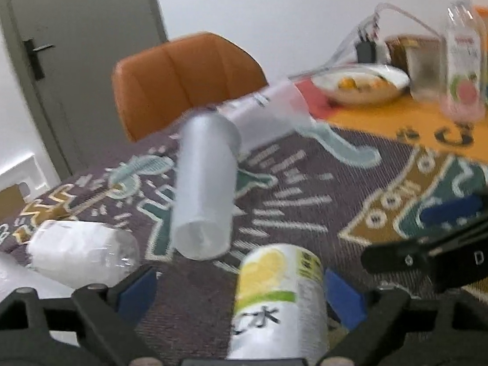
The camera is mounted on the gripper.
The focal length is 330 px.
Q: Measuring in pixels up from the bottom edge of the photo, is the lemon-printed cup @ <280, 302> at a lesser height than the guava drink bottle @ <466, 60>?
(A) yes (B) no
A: A
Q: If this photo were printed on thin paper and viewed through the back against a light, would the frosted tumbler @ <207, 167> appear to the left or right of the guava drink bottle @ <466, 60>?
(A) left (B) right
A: B
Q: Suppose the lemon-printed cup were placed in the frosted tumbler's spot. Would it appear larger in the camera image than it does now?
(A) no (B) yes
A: A
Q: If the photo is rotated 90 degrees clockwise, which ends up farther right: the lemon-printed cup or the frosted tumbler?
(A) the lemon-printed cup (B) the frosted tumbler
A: B
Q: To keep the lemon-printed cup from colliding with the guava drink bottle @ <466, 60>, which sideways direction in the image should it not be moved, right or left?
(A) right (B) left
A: A
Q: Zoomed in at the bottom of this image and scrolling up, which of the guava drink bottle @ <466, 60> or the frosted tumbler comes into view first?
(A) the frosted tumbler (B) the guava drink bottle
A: A
